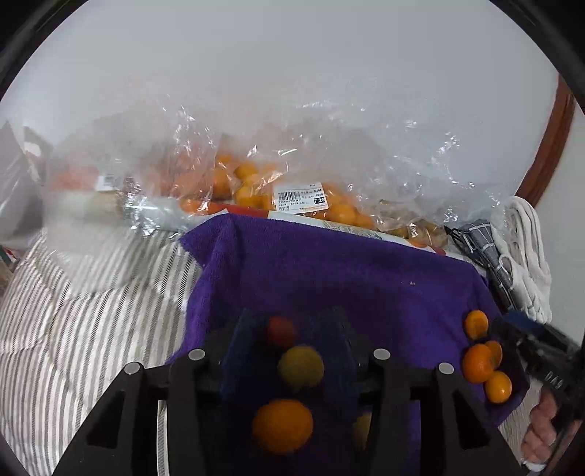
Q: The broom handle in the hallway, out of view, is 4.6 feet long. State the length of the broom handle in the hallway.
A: 4.6 feet
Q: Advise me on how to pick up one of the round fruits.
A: Close the gripper gently around its middle so that it isn't squashed or bruised.
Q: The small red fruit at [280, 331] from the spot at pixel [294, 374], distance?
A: 29 millimetres
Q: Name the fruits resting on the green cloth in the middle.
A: The cloth is purple, not green.
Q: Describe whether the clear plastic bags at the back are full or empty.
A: They have round orange items inside, so they aren't empty.
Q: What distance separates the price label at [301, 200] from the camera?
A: 242 millimetres
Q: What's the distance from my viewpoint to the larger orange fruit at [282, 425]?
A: 84 millimetres
